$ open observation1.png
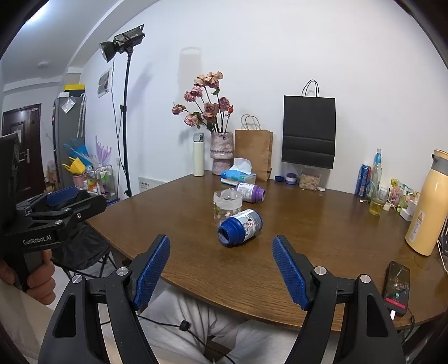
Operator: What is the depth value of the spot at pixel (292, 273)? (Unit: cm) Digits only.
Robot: 8.1
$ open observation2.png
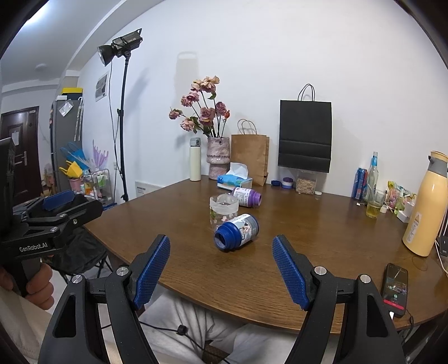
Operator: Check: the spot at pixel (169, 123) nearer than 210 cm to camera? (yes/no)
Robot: yes
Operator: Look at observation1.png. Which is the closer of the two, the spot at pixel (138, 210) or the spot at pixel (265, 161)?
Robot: spot at pixel (138, 210)
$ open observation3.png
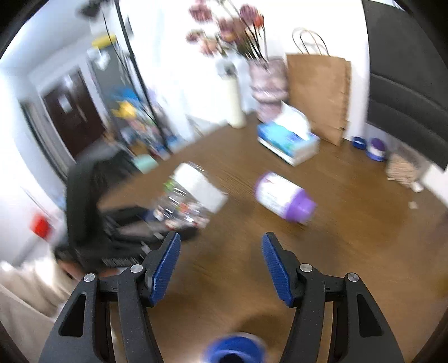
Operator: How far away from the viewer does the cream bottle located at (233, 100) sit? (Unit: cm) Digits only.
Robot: 53.7
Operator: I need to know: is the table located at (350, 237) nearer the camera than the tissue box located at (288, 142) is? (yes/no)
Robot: yes
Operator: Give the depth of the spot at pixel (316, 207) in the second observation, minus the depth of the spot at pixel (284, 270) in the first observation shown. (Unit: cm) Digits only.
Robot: 52.7
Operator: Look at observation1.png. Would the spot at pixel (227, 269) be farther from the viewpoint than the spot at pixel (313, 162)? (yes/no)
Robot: no
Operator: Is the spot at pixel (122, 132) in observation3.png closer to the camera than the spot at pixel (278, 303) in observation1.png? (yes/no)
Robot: no
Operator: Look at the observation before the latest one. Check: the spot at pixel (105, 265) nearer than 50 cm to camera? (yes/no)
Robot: no
